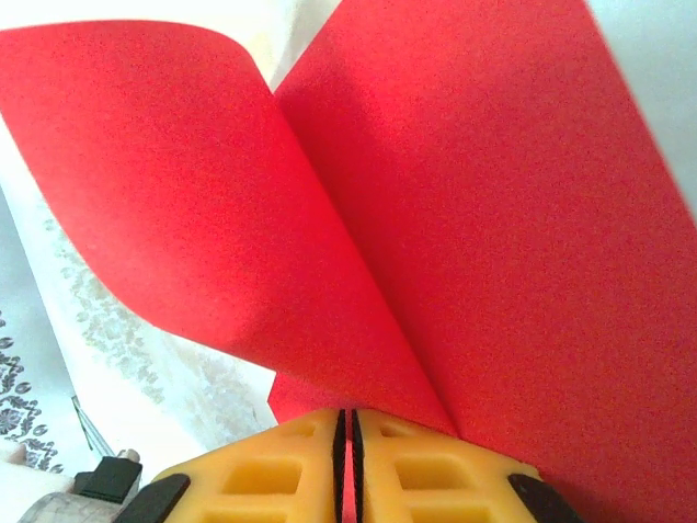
the paper near [491, 217] distance to camera: 6.0 cm.
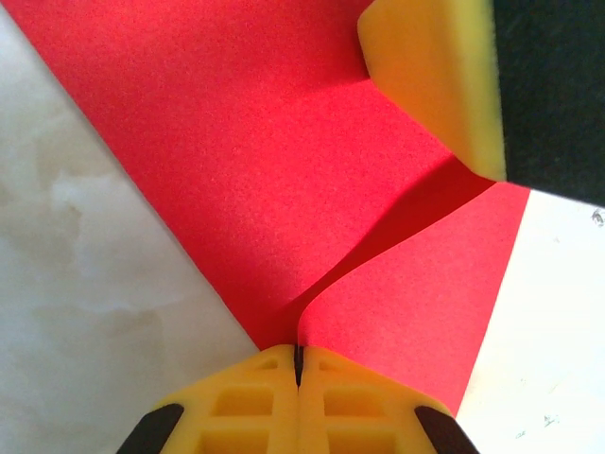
the paper near [237, 142] distance to camera: 7.7 cm.
